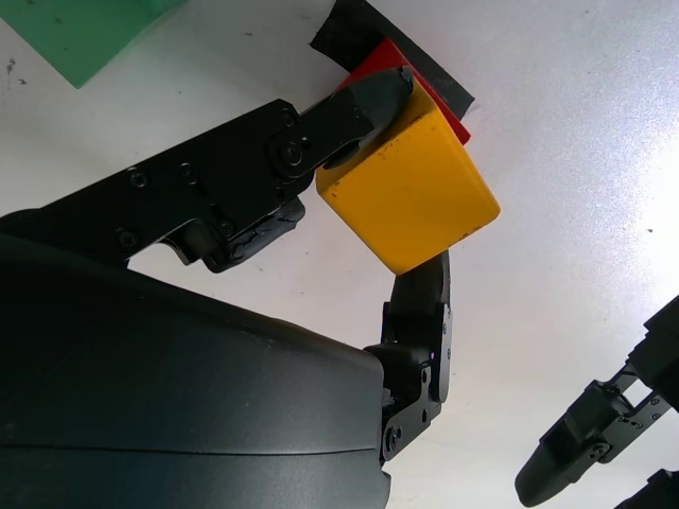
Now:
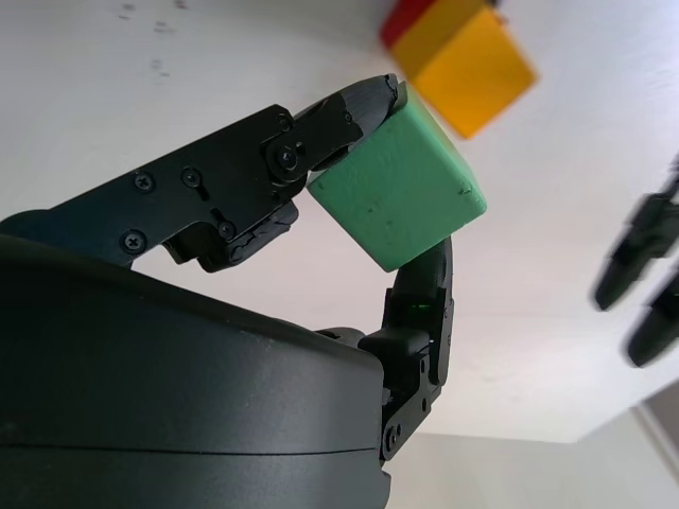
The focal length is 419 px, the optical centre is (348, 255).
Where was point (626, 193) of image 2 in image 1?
[561, 337]
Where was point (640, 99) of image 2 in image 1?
[592, 247]
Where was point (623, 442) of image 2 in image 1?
out of view
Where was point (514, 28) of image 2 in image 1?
[475, 141]
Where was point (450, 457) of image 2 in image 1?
out of view
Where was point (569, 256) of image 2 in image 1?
[492, 389]
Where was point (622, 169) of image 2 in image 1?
[562, 312]
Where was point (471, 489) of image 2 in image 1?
out of view
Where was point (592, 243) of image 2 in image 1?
[518, 380]
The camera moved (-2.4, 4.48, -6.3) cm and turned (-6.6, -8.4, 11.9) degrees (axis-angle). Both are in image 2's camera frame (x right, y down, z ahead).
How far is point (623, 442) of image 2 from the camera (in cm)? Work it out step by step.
In image 1: out of view, so can't triangulate
Estimated depth ≈ 81.0 cm
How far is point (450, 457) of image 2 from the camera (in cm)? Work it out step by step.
In image 1: out of view, so can't triangulate
Estimated depth ≈ 70.8 cm
